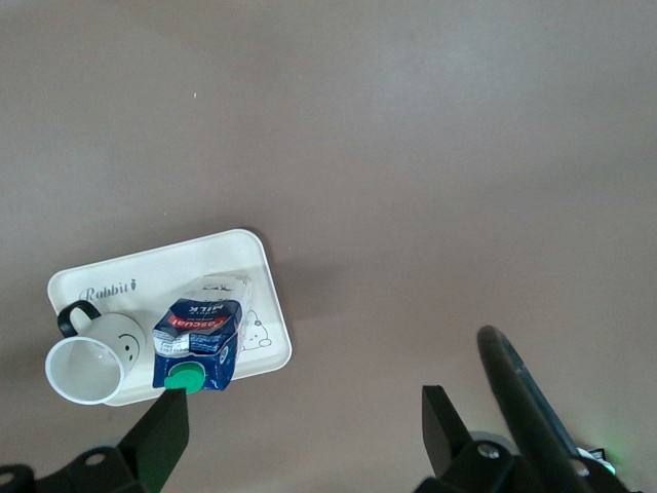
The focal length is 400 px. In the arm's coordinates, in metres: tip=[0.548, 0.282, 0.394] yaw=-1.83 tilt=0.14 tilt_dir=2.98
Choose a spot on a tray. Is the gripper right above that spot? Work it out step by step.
Tray: pixel (262, 267)
Spot straight below the gripper: (315, 218)
Error right in the image ≈ -0.075 m
Error up in the image ≈ -0.067 m
Image right, in the arm's axes = (cos(yaw), sin(yaw)) = (cos(-1.83), sin(-1.83)) = (-0.256, -0.967)
Image up, in the arm's axes = (-sin(yaw), cos(yaw)) = (0.967, -0.256)
Move = error right × image right + error up × image up = -0.075 × (-0.256, -0.967) + (-0.067) × (0.967, -0.256) = (-0.046, 0.090) m
Goal = tip + move = (0.548, 0.282) + (-0.046, 0.090) = (0.502, 0.372) m
Distance to move = √((-0.046)² + 0.090²) = 0.101 m
Lined up (within 0.02 m)? 0.101 ≥ 0.02, so no
